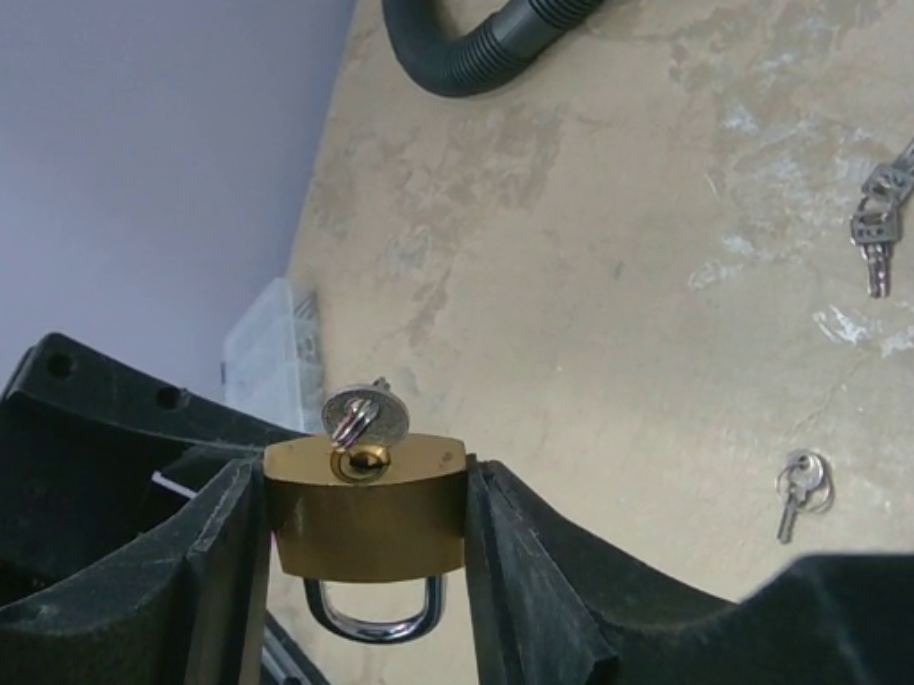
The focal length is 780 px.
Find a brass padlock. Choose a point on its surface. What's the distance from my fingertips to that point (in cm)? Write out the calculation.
Where the fingertips would meet: pixel (369, 489), depth ≈ 14.6 cm
Brass padlock: pixel (365, 502), depth ≈ 13.0 cm
Forward = object depth - fingertip depth = 13.0 - 14.6 = -1.6 cm
Right of the fingertips ≈ 0.0 cm
Down from the fingertips ≈ -0.2 cm
Total distance = √(forward² + right² + down²) = √((-1.6)² + 0.0² + (-0.2)²) = 1.6 cm
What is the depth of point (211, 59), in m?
0.842
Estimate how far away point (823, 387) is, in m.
0.358
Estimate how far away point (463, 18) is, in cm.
68.9
